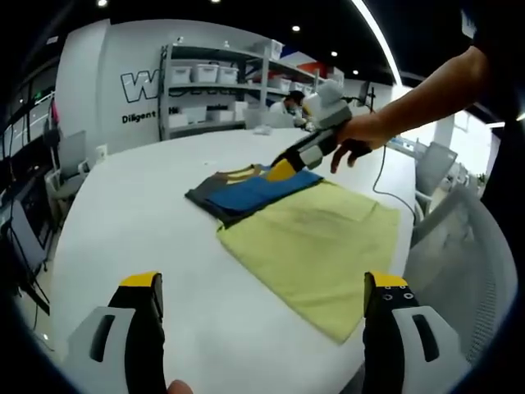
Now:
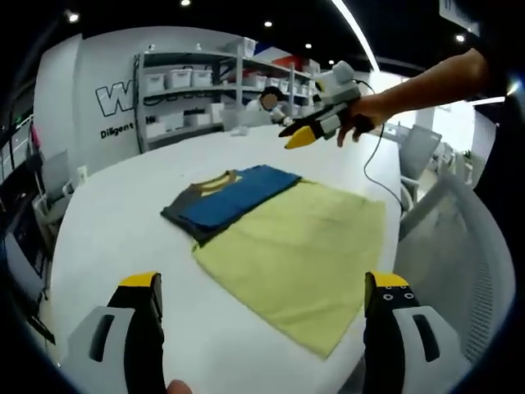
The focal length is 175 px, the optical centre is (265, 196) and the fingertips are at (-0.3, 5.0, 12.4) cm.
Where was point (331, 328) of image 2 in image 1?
[347, 314]
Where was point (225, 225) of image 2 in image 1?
[250, 211]
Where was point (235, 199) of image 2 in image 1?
[260, 190]
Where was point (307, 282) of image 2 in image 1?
[325, 270]
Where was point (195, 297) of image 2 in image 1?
[216, 275]
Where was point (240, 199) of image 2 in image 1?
[265, 191]
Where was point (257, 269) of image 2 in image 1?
[279, 254]
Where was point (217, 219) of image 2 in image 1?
[243, 205]
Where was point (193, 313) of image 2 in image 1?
[212, 290]
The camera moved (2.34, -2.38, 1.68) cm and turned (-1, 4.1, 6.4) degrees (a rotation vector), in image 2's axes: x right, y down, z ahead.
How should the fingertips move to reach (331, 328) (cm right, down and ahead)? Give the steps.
Match in image 1: (347, 314)
Lens distortion: too large to triangulate
Estimated depth ≈ 14.8 cm
Right of the camera ≈ 7.6 cm
Down from the camera ≈ 15.2 cm
Offset = (right, down, depth) − fingertips = (7.6, 15.2, 14.8) − (-0.3, 5.0, 12.4) = (7.9, 10.2, 2.4) cm
If I closed now, would that point be between the fingertips? no
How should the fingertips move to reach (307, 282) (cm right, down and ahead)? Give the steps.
Match in image 1: (325, 270)
Lens distortion: too large to triangulate
Estimated depth ≈ 20.8 cm
Right of the camera ≈ 5.5 cm
Down from the camera ≈ 11.5 cm
Offset = (right, down, depth) − fingertips = (5.5, 11.5, 20.8) − (-0.3, 5.0, 12.4) = (5.8, 6.5, 8.4) cm
If I closed now, would that point be between the fingertips? no
